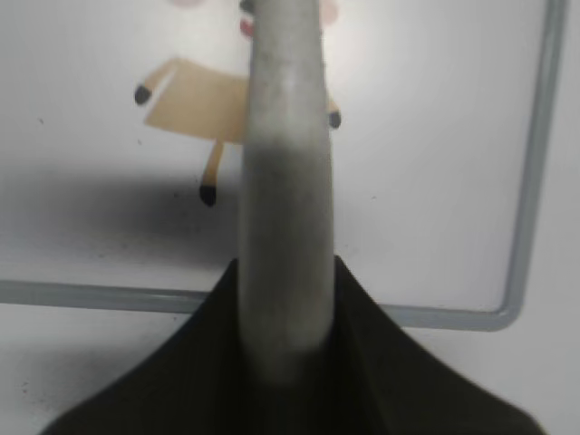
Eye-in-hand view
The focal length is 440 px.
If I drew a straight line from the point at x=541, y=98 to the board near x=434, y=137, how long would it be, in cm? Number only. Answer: 4.1
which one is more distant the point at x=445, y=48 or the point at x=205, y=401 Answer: point at x=445, y=48
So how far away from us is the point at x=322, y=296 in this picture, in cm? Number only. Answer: 7.8
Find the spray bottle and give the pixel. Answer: Not visible.
